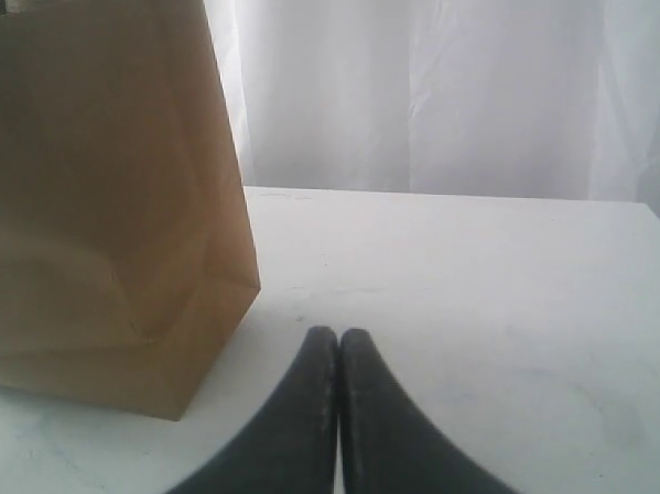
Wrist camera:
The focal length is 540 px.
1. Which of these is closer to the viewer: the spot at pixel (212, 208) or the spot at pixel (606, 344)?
The spot at pixel (212, 208)
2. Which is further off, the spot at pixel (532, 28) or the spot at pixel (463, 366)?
The spot at pixel (532, 28)
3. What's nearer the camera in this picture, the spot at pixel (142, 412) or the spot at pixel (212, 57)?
The spot at pixel (212, 57)
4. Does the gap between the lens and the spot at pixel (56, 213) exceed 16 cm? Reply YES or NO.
YES
